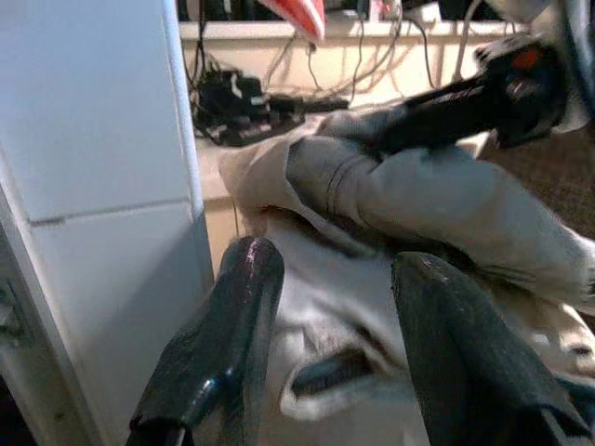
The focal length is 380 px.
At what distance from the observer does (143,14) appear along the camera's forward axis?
240 millimetres

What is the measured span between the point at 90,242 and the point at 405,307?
0.892 feet

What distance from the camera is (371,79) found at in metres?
0.985

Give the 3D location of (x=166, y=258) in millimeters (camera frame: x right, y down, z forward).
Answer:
(-114, 31, 324)

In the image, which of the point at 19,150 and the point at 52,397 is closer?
the point at 19,150

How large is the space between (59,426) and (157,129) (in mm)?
296

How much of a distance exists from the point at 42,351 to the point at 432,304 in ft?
1.144

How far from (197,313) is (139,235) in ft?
0.856

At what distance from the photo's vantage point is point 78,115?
0.249 metres

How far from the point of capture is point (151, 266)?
32.1 cm

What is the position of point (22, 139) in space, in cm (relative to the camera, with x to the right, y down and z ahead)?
(-17.8, -5.3, 24.2)

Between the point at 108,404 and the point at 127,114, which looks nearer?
the point at 127,114

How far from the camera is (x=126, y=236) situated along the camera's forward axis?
0.301m

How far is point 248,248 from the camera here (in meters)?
0.090

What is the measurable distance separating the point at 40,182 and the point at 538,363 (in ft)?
0.971

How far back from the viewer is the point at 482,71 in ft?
0.693

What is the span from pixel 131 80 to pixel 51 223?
11.9cm

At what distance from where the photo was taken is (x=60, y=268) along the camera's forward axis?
290 mm

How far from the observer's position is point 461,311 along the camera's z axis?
6.8 centimetres

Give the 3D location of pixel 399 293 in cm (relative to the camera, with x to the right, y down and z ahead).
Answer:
(2.6, 1.9, 10.1)

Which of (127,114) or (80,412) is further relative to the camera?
(80,412)
